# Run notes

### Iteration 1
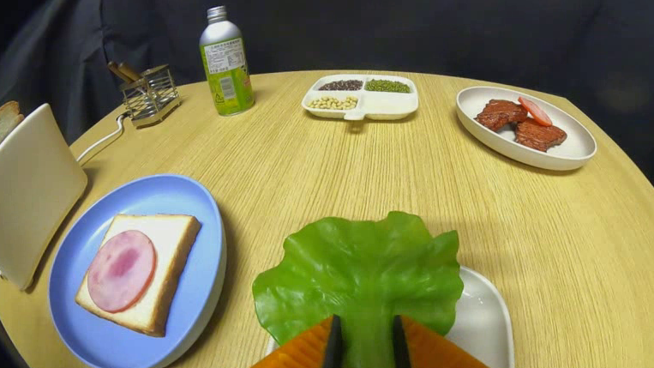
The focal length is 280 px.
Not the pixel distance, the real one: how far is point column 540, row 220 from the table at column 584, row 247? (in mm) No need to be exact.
54
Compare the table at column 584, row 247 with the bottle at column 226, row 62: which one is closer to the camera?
table
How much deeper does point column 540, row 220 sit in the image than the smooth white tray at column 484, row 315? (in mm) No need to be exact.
68

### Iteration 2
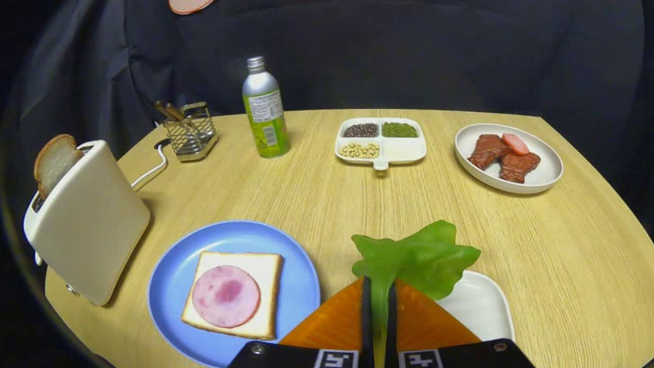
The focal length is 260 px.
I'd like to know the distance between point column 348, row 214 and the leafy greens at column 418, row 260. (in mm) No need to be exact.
191
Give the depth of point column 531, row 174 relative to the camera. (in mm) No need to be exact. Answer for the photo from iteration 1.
253
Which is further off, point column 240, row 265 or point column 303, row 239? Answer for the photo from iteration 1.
point column 240, row 265

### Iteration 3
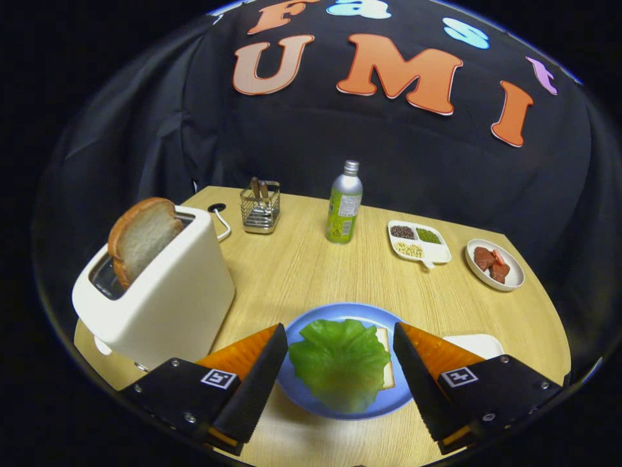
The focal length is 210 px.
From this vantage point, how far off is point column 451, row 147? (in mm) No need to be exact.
516
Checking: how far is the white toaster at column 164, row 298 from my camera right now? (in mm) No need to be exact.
144

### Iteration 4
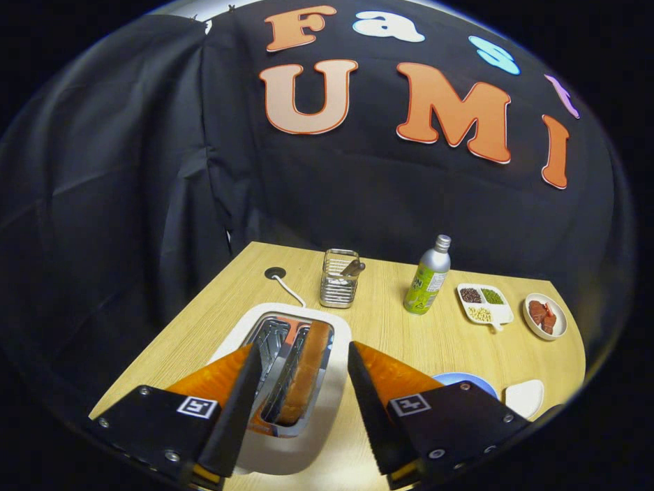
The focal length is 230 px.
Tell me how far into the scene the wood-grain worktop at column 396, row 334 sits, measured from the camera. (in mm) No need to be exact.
400
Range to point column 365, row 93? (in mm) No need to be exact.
510
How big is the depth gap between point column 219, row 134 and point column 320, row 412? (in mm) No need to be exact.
531
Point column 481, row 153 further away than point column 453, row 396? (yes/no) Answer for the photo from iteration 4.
Yes
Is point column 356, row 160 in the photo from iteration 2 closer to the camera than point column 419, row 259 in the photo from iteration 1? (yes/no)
No

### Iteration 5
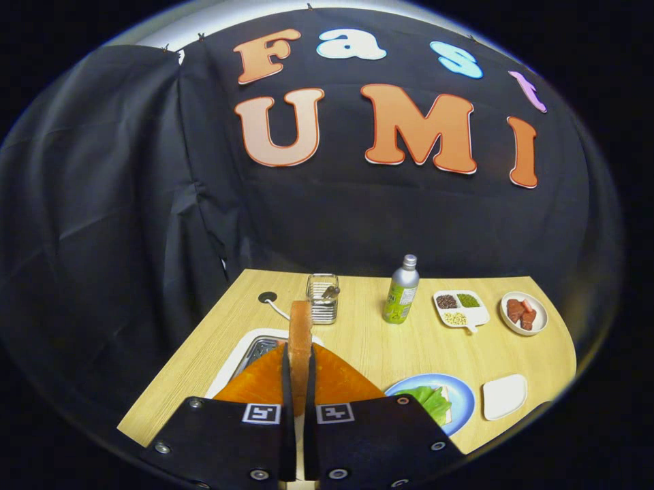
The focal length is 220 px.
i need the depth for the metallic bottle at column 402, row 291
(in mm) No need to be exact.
460

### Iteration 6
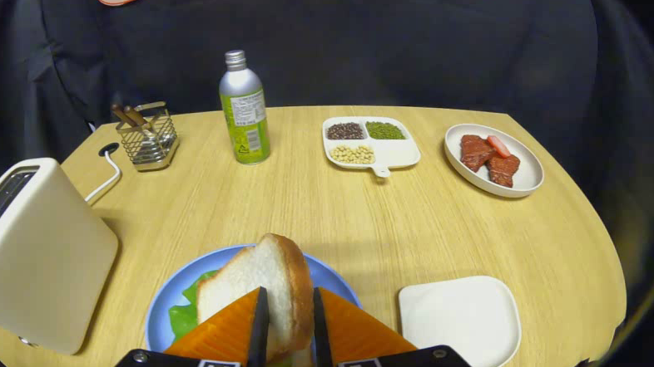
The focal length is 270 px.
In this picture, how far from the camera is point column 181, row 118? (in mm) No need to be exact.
588
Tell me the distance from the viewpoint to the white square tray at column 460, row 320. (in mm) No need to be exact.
220
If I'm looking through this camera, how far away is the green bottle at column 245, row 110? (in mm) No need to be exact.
364
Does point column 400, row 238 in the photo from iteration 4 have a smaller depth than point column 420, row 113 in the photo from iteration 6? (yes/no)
No
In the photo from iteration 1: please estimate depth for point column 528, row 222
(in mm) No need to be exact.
197
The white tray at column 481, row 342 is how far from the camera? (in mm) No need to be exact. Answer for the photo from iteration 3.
225
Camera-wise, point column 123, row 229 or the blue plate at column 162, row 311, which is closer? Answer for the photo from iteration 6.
blue plate at column 162, row 311
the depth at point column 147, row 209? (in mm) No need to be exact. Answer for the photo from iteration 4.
537
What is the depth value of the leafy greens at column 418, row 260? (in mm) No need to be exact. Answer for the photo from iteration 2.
154
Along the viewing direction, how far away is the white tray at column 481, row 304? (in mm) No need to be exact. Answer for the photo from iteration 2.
194
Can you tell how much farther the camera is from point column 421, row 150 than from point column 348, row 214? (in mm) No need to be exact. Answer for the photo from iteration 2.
84
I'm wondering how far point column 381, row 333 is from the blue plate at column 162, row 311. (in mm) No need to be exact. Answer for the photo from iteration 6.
213
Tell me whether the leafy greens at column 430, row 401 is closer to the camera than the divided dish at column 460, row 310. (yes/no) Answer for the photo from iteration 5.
Yes
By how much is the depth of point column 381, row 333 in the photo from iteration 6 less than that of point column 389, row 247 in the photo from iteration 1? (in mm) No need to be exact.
64
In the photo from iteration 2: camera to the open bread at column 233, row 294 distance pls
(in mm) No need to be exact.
229
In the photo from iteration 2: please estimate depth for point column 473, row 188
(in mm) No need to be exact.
356
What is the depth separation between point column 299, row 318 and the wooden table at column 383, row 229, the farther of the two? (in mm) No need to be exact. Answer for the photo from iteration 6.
223
